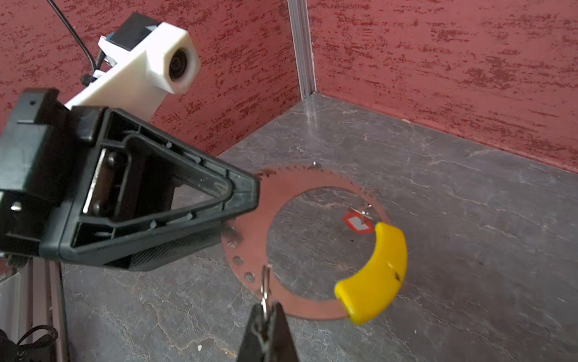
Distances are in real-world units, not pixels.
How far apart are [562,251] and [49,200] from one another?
0.518 metres

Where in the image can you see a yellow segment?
[376, 269]

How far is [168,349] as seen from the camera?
36.3cm

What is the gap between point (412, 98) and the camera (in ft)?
2.016

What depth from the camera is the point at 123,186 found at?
11.8 centimetres

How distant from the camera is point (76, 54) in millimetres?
437

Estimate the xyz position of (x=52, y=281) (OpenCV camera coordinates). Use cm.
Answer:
(-42.4, 16.8, 46.5)

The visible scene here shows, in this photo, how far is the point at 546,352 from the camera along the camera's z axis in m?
0.314

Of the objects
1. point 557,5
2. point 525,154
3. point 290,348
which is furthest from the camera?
point 525,154

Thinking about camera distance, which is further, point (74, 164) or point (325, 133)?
point (325, 133)

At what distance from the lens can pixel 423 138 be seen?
0.574 meters

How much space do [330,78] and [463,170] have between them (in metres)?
0.399

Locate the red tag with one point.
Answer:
[356,222]

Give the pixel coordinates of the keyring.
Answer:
[299,307]

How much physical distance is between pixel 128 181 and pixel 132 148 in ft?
0.047

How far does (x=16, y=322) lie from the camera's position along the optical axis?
42.0cm

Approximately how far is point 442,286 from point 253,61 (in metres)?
0.581

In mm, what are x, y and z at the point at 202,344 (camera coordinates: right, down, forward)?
(-113, 197, 361)

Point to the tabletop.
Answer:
(470, 309)

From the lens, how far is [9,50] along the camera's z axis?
38.0 cm

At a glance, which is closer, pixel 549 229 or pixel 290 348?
pixel 290 348
